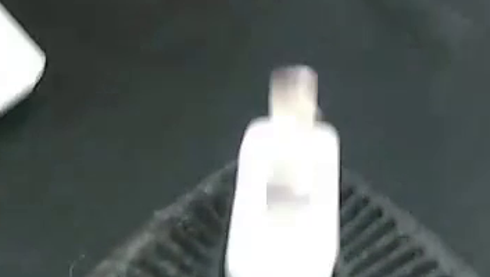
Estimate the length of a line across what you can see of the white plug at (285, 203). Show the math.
Physical span ≈ 1.7 cm
Edge pixels: (235, 197), (337, 211)
Span in the image = √((337 - 235)² + (211 - 197)²) = 103 px
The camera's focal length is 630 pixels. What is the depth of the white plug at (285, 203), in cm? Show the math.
Distance = focal length × physical span / span in the image = 630 × 1.7 / 103 = 10.4 cm
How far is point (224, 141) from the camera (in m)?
0.265
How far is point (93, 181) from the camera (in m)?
0.237
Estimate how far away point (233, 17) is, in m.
0.275
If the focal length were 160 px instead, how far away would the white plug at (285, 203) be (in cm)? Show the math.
Distance = focal length × physical span / span in the image = 160 × 1.7 / 103 = 2.6 cm
